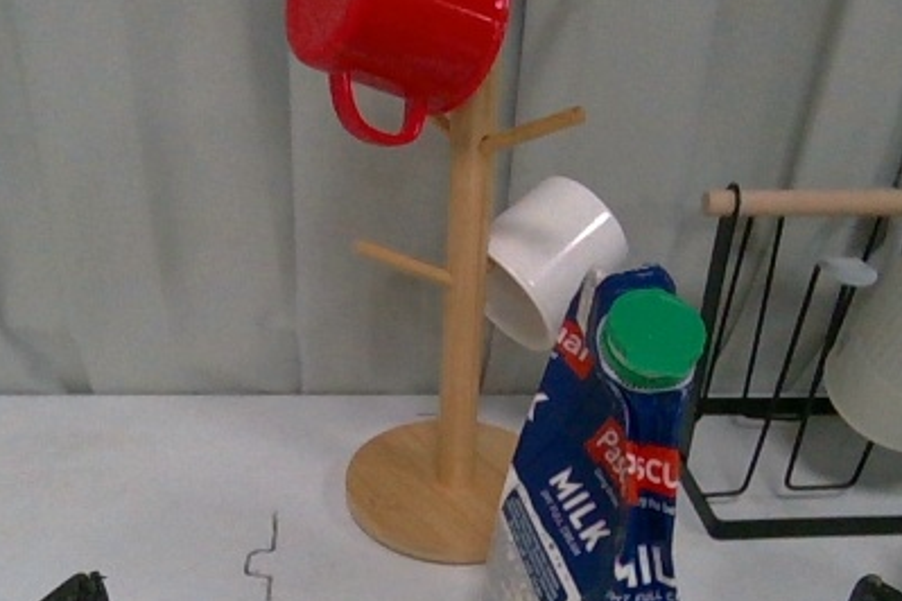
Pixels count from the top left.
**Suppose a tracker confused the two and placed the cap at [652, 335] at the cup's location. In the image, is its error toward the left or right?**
Left.

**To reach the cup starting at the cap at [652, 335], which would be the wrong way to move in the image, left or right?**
Right.

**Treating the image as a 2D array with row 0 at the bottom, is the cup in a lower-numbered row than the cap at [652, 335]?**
No.

